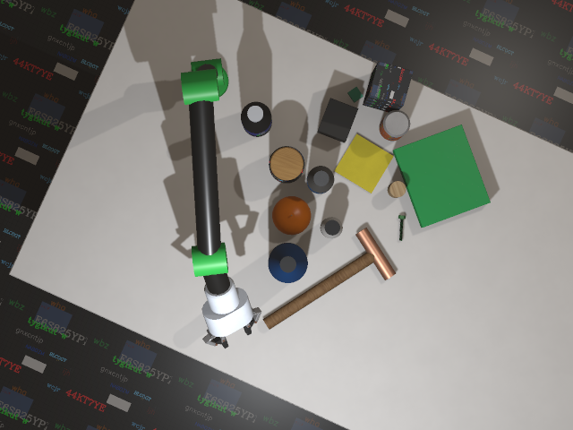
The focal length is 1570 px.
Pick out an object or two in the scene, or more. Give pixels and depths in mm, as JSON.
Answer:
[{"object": "box", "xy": [337, 120], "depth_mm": 3115}, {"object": "cylinder", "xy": [397, 189], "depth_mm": 3111}]

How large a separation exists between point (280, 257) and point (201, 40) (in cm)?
51.8

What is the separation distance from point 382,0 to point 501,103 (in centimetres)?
39.7

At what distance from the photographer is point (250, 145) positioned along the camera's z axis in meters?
3.183

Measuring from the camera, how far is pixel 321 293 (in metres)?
3.157

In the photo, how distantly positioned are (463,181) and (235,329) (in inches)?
23.97

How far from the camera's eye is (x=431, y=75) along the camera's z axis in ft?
13.012

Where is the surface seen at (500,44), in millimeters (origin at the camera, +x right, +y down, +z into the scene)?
(538, -430, 3967)

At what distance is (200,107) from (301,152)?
61.1 cm

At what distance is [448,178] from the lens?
3139mm

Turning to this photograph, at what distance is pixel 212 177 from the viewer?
2653mm

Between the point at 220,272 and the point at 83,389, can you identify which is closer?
the point at 220,272

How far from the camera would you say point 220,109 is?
3.183 meters

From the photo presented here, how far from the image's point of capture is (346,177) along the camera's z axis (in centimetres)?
317.7

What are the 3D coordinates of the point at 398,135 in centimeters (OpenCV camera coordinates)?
(21.8, -15.4, 305.1)

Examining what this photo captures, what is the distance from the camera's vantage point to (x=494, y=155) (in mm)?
3184

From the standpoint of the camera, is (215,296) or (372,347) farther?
(372,347)
